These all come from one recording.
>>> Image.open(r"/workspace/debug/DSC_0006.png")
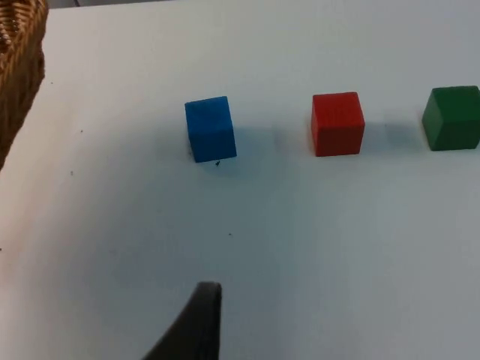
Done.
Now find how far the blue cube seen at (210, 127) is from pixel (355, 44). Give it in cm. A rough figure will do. 26 centimetres
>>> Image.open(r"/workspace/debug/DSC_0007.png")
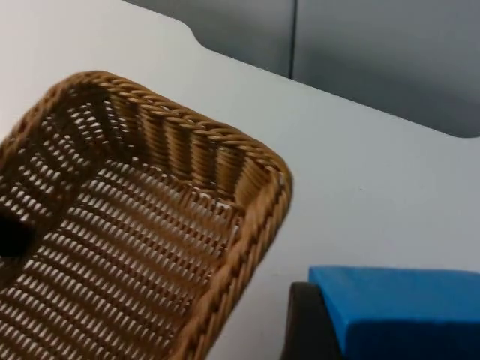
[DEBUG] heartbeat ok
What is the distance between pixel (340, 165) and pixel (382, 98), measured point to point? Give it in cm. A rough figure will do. 16 centimetres
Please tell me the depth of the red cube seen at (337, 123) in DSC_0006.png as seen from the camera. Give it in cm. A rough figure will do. 47 centimetres
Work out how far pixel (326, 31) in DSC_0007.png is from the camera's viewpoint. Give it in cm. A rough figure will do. 57 centimetres
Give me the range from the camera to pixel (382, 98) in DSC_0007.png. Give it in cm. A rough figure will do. 62 centimetres
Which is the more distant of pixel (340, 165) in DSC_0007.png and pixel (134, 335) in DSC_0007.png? pixel (340, 165) in DSC_0007.png
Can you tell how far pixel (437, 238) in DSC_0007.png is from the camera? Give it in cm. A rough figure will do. 47 centimetres
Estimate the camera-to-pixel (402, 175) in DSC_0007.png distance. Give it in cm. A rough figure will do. 51 centimetres
